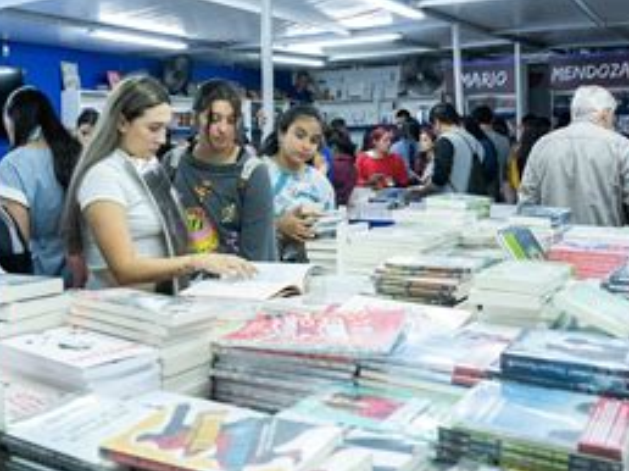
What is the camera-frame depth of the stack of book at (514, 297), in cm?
189.3
